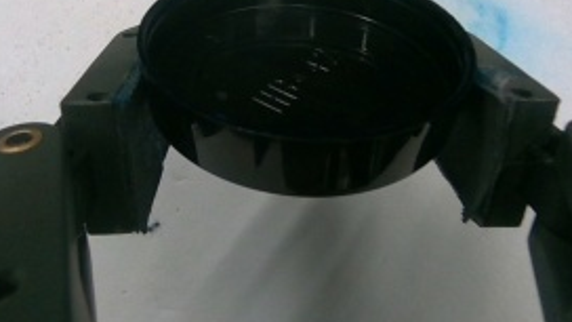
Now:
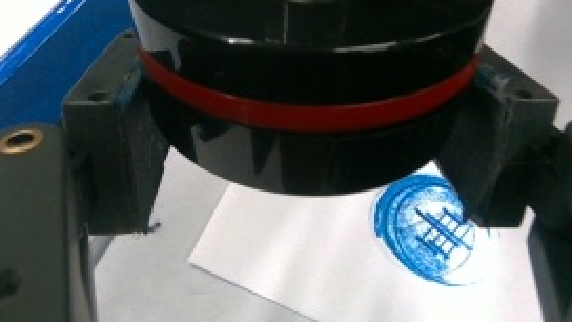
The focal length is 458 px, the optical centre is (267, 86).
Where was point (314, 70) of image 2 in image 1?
moved
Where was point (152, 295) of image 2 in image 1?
out of view
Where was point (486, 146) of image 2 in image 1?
on the gripper
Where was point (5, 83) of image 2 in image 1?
out of view
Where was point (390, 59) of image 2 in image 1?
moved
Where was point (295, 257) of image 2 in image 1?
out of view
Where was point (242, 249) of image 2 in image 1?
out of view
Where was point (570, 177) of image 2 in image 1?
on the gripper
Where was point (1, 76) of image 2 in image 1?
out of view
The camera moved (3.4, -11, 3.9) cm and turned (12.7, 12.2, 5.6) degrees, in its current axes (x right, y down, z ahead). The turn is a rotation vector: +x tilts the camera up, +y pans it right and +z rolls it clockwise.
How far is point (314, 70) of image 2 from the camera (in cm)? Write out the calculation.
In image 1: it moved, so can't triangulate
Estimated depth ~ 6.3 cm
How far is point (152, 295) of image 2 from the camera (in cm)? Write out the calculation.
In image 1: out of view, so can't triangulate
Estimated depth ~ 16.1 cm
